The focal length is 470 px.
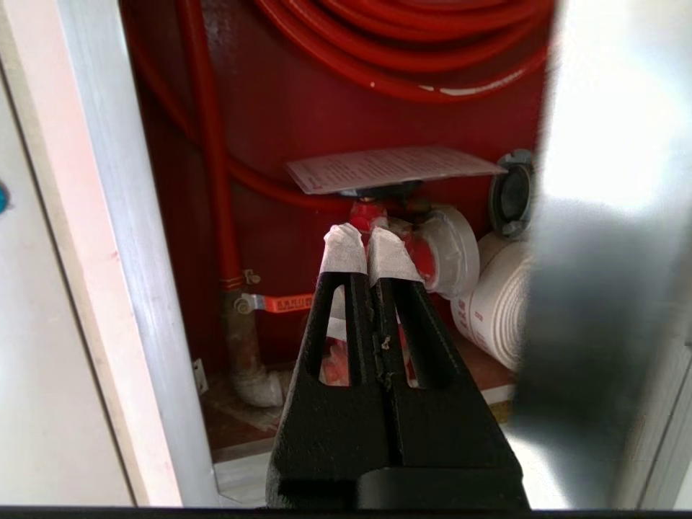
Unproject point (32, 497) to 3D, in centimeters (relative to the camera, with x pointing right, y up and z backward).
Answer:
(-45.7, -34.7, -64.9)

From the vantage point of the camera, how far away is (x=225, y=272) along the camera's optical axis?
0.486 meters

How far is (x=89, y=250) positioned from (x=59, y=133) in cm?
13.6

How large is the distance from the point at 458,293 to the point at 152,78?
0.396 meters

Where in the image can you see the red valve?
(398,223)

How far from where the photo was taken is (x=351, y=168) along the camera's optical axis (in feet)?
1.586

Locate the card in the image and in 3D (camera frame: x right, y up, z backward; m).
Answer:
(391, 167), at (0.046, 0.094, -0.480)

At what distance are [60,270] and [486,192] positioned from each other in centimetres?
56.1

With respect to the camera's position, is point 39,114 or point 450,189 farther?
point 450,189

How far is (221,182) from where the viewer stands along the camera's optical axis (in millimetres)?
457

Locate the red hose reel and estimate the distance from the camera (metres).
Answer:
[409,43], 0.479 metres

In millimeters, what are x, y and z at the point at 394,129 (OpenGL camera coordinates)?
(59, 159, -573)

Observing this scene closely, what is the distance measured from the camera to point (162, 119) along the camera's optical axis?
471 millimetres

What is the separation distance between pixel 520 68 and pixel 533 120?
0.127 meters

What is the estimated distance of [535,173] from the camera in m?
0.534

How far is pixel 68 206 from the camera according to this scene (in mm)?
519

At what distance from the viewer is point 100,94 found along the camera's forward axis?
0.319m

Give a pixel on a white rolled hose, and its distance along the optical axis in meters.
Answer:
[496, 303], 0.554 meters

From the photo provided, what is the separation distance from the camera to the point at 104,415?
0.657m
